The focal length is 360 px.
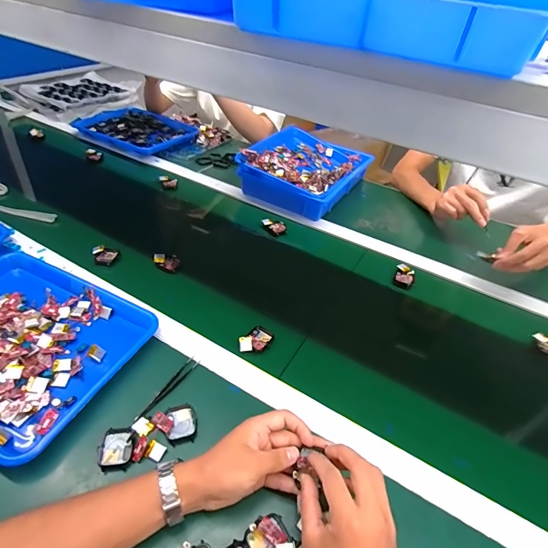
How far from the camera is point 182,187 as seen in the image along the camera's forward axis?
3.610 ft

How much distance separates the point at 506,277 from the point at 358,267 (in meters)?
0.373

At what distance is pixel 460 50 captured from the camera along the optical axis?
0.691ft

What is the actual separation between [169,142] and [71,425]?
79.7 cm

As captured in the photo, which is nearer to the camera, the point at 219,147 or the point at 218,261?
the point at 219,147

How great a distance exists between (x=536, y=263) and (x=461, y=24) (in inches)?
23.26

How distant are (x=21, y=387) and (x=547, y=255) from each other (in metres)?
0.842

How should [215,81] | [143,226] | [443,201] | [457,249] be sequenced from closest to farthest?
1. [215,81]
2. [443,201]
3. [457,249]
4. [143,226]

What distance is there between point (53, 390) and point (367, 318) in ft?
3.164

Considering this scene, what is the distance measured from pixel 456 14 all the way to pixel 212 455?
1.341 ft

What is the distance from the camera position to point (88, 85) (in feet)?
4.008

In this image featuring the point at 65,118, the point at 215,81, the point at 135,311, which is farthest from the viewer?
the point at 65,118

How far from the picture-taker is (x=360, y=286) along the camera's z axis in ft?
4.004

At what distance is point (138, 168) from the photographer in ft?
3.247

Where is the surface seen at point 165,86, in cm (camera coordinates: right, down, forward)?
(-37.3, -64.1, 121.4)

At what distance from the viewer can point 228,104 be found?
1.013 metres

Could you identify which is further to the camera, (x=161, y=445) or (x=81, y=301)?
(x=81, y=301)

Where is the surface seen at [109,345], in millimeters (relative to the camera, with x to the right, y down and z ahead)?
(-241, 104, 523)

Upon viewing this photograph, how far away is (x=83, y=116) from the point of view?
1.088 metres

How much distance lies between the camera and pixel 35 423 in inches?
17.14

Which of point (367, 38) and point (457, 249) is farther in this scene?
point (457, 249)

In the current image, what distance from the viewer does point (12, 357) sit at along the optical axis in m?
0.476

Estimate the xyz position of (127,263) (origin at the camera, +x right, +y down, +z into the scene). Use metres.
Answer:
(-0.276, -0.021, 0.675)
